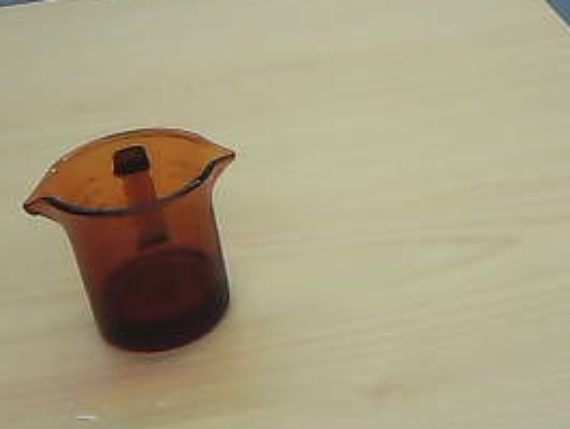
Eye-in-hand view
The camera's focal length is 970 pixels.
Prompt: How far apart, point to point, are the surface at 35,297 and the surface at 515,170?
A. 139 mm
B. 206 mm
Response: B. 206 mm

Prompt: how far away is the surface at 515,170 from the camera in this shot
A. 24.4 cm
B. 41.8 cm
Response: B. 41.8 cm

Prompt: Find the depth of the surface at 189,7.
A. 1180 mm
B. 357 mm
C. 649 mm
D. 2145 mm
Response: C. 649 mm

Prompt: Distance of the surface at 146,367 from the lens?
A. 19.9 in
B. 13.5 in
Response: B. 13.5 in

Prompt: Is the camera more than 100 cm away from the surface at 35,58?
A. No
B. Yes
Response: A. No

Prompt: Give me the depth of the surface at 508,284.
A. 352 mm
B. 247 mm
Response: A. 352 mm

